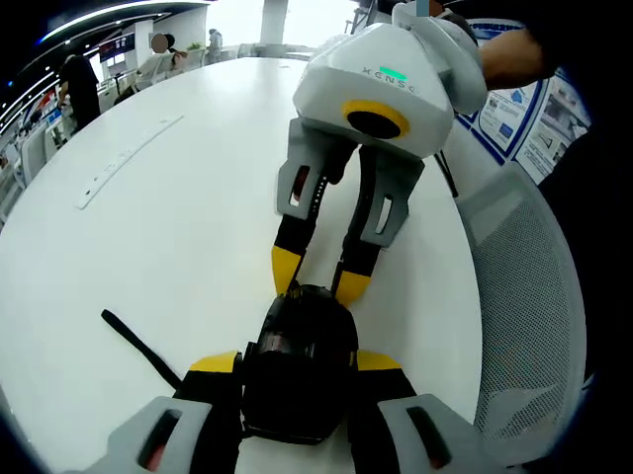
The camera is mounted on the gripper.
> If I'm looking through this camera, how far away is the surface at (456, 299)?
[A] 13.9 centimeters
[B] 9.8 centimeters
[C] 19.7 centimeters
[D] 6.9 centimeters
C
> depth from camera for the surface at (170, 241)
[A] 18.3 centimeters
[B] 10.4 centimeters
A
> Check which of the surface at (154, 281) and the surface at (244, 152) is farther from the camera.
[A] the surface at (154, 281)
[B] the surface at (244, 152)
B
> depth from camera for the surface at (382, 303)
[A] 35.9 centimeters
[B] 138.1 centimeters
[C] 70.4 centimeters
[D] 18.3 centimeters
D
> Between the surface at (170, 241) and the surface at (154, 281), how far is it?
[A] 8.7 centimeters
[B] 4.6 centimeters
B
> Taking depth into account, what's the distance between the surface at (244, 152) and the surface at (402, 204)?
[A] 12.6 centimeters
[B] 6.6 centimeters
[C] 23.9 centimeters
[D] 3.5 centimeters
C
> Which sits closer to the camera, the surface at (402, 204) or the surface at (240, 298), in this frame?
[A] the surface at (240, 298)
[B] the surface at (402, 204)
B
> So how far is the surface at (382, 303) from the surface at (240, 298)?
[A] 12.8 centimeters
[B] 8.8 centimeters
A
